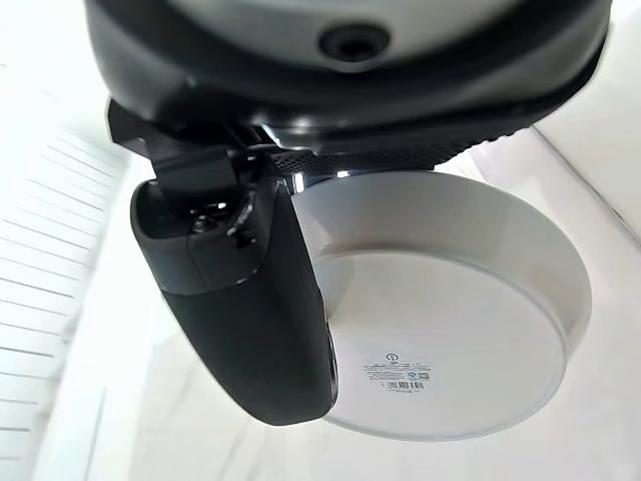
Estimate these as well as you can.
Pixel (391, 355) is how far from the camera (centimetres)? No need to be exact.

About 13 cm from the camera.

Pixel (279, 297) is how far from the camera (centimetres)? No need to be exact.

About 7 cm from the camera.

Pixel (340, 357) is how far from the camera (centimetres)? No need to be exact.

About 14 cm from the camera.

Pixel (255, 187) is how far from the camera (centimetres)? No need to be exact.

About 6 cm from the camera.

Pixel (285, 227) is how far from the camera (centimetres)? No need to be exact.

About 7 cm from the camera.

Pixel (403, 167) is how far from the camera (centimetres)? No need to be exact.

About 10 cm from the camera.

